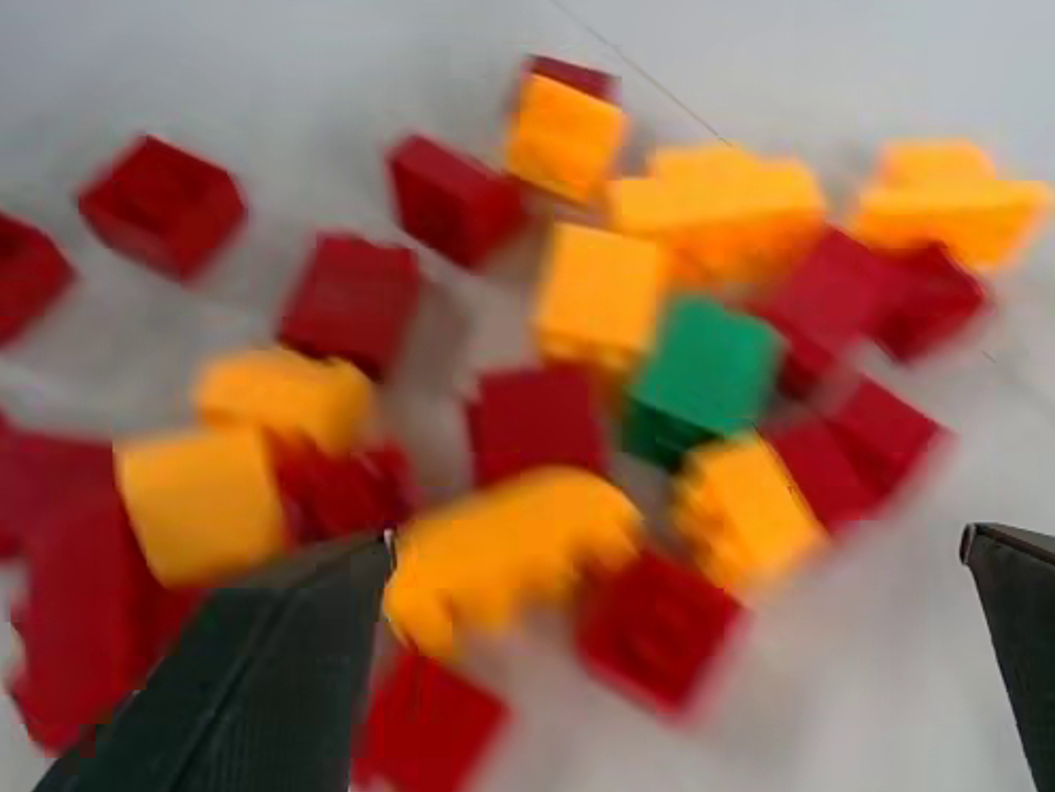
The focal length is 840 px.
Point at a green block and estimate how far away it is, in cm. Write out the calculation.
Pixel: (701, 389)
Opposite edges: (663, 466), (738, 314)
Apparent size = √((738 − 663)² + (466 − 314)²) = 169 px
Physical size ≈ 4.3 cm
Distance from the camera = focal length × physical size ÷ apparent size = 840 × 4.3 ÷ 169 = 21.4 cm
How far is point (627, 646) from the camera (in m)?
0.175
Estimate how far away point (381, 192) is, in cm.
24.9
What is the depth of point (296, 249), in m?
0.237
